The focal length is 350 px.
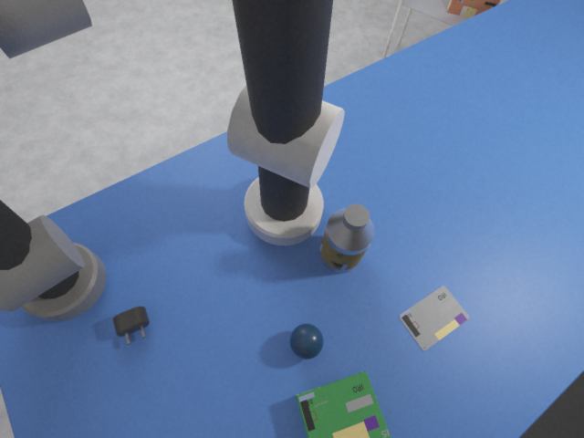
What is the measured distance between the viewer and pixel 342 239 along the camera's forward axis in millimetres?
423

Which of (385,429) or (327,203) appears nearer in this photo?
(385,429)

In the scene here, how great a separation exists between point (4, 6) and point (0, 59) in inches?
67.08

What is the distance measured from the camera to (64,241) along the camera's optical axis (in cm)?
41.7

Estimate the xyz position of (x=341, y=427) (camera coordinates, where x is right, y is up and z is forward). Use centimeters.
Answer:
(5.6, -23.5, 39.2)

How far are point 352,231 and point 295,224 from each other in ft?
0.354

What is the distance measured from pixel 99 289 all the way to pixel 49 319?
67 mm

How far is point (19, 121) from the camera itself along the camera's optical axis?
1.380 metres

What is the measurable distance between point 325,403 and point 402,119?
499 millimetres

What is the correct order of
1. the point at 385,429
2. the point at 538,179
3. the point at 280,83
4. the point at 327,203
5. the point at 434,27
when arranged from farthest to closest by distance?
1. the point at 434,27
2. the point at 538,179
3. the point at 327,203
4. the point at 385,429
5. the point at 280,83

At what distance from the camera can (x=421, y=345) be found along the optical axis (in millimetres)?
462

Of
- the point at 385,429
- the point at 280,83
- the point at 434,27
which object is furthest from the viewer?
the point at 434,27

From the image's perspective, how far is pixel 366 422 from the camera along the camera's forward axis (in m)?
0.395

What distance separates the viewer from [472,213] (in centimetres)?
56.0

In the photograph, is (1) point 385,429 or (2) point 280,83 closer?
(2) point 280,83

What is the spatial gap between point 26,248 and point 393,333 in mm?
448

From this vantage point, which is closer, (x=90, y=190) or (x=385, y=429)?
(x=385, y=429)

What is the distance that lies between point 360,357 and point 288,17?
0.398 meters

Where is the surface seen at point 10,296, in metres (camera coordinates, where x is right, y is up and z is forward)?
(-0.300, -0.082, 0.369)

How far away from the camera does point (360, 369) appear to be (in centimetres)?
44.7

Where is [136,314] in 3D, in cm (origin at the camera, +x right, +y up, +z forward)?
(-19.9, -12.2, 44.3)

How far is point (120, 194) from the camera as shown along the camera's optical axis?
0.549 meters

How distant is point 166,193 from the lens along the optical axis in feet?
1.814
